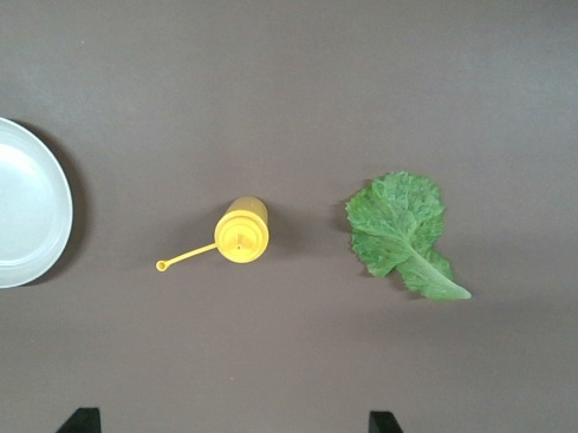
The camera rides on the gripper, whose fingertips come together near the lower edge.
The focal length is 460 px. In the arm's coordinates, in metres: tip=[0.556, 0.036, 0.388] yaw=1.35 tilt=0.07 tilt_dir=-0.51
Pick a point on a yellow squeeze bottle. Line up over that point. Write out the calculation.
Yellow squeeze bottle: at (240, 235)
Where the gripper would land: (263, 246)
Error right in the image ≈ -0.016 m
Error up in the image ≈ 0.034 m
Image right, in the arm's axes = (cos(yaw), sin(yaw)) = (cos(1.35), sin(1.35)) = (0.219, 0.976)
Image up, in the arm's axes = (-sin(yaw), cos(yaw)) = (-0.976, 0.219)
Move = error right · image right + error up · image up = -0.016 · (0.219, 0.976) + 0.034 · (-0.976, 0.219) = (-0.037, -0.008) m
New position = tip + move = (0.556, 0.036) + (-0.037, -0.008) = (0.519, 0.028) m
Distance to move = √((-0.037)² + (-0.008)²) = 0.038 m
Lined up before the move (within 0.02 m)? 0.038 ≥ 0.02, so no
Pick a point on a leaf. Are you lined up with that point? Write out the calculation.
Leaf: at (396, 215)
Where the gripper would land: (263, 246)
Error right in the image ≈ 0.153 m
Error up in the image ≈ 0.037 m
Image right, in the arm's axes = (cos(yaw), sin(yaw)) = (cos(1.35), sin(1.35)) = (0.219, 0.976)
Image up, in the arm's axes = (-sin(yaw), cos(yaw)) = (-0.976, 0.219)
Move = error right · image right + error up · image up = 0.153 · (0.219, 0.976) + 0.037 · (-0.976, 0.219) = (-0.003, 0.157) m
New position = tip + move = (0.556, 0.036) + (-0.003, 0.157) = (0.553, 0.193) m
Distance to move = √((-0.003)² + 0.157²) = 0.157 m
Lined up (within 0.02 m)? 0.157 ≥ 0.02, so no
